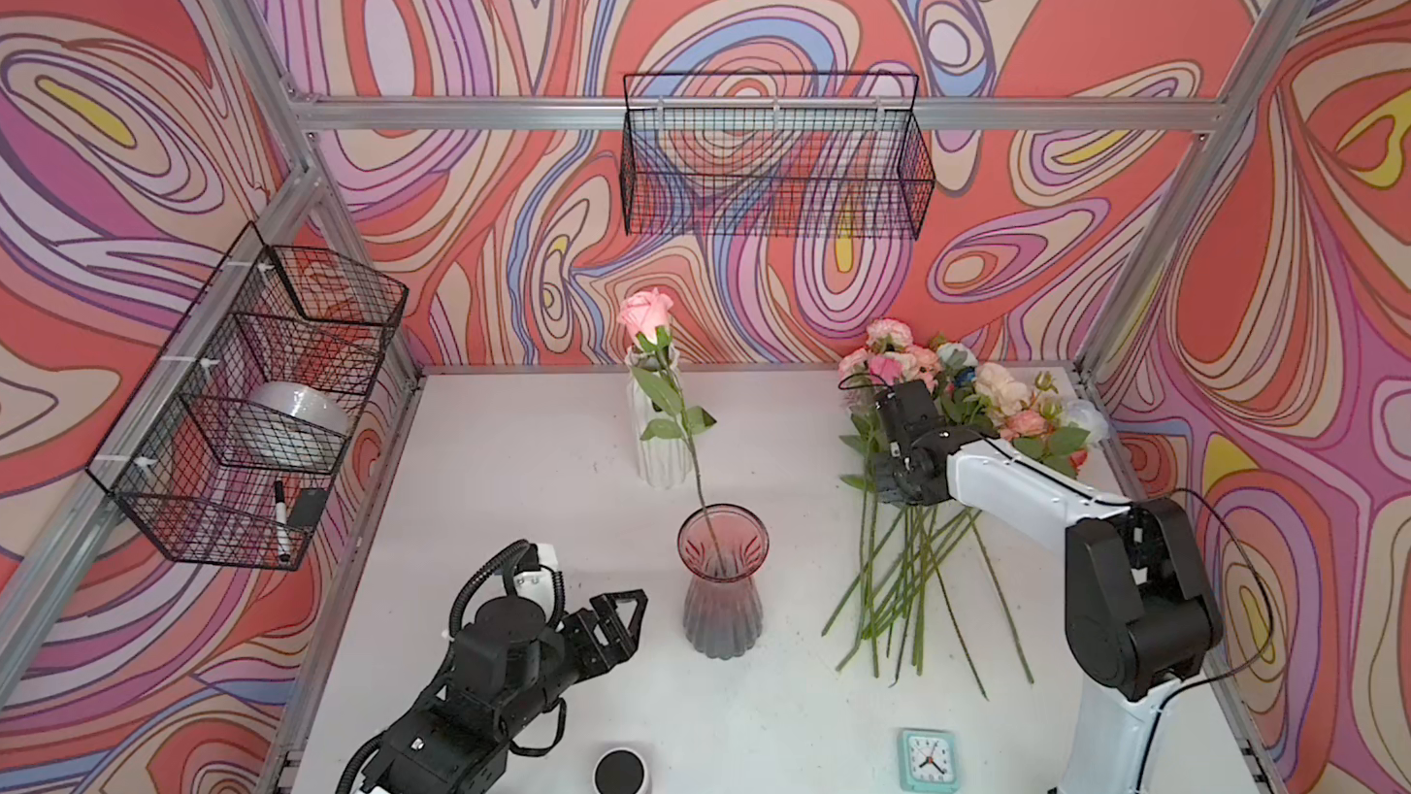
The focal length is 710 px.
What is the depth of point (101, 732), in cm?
63.5
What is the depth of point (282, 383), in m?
0.760
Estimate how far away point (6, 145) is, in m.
0.561
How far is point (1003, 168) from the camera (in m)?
1.025
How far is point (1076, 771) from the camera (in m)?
0.644
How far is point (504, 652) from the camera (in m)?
0.554
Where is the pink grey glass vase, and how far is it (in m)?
(722, 547), 0.820 m
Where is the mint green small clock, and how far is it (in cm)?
(929, 757), 80.9 cm
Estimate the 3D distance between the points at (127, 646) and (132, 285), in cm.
34.3
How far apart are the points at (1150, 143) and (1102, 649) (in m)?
0.790
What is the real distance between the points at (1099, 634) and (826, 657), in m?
0.425
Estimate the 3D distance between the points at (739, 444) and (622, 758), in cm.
51.0
